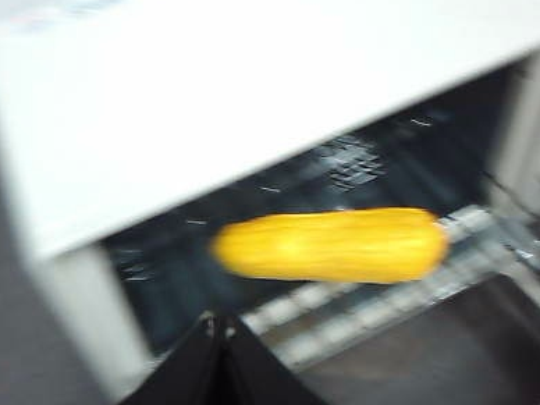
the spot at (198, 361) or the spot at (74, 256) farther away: The spot at (74, 256).
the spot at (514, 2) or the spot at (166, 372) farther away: The spot at (514, 2).
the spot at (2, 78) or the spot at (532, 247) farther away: The spot at (532, 247).
